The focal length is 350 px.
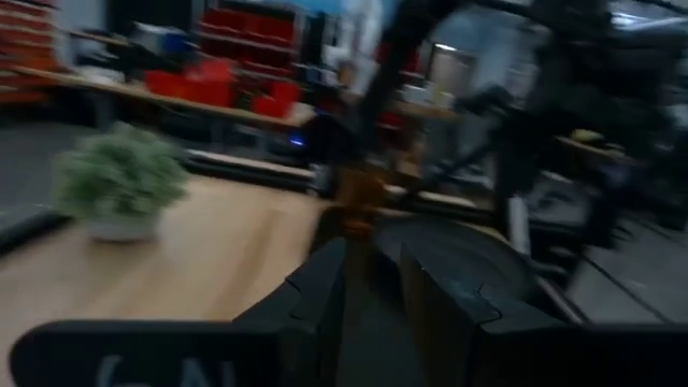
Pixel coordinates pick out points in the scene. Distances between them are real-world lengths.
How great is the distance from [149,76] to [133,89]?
0.198 m

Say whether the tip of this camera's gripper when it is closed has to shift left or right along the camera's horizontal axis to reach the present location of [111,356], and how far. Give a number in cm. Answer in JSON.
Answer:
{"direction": "left", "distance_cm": 3.3}

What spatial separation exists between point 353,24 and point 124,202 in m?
2.074

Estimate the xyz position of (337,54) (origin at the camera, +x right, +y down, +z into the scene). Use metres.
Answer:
(-0.062, -0.951, 2.319)

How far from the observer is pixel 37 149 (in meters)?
3.158

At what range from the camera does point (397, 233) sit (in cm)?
57.6

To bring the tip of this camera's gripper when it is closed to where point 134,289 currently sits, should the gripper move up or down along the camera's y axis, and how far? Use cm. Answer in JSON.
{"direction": "down", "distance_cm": 8.1}

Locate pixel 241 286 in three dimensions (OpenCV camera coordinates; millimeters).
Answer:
(-124, 106, 410)

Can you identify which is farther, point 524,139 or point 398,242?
point 398,242

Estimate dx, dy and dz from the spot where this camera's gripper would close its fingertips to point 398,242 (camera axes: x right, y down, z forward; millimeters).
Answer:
(72, 53, 440)

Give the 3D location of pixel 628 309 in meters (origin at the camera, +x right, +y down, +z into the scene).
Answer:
(1.706, 0.680, 2.081)

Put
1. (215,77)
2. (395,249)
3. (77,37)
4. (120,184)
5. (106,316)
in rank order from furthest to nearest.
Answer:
(77,37) → (215,77) → (395,249) → (120,184) → (106,316)

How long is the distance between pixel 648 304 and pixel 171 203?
2785mm

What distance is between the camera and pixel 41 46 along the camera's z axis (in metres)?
3.803

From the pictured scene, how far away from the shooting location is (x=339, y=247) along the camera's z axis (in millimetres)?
96

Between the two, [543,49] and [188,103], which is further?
[188,103]

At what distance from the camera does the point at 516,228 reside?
0.663m

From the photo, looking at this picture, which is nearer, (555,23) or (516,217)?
(555,23)

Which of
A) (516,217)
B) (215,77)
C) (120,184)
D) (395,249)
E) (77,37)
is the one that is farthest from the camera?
(77,37)

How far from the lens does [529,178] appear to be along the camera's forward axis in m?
0.426

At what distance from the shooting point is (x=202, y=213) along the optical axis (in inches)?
22.94

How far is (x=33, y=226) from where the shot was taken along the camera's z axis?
434 millimetres

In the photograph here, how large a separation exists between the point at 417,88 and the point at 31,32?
4313 millimetres

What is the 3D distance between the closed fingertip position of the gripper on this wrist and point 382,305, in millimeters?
336

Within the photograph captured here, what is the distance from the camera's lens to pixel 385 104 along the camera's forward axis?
66.6 cm

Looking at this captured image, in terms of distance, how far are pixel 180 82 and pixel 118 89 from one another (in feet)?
1.601

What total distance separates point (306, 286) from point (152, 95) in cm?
273.0
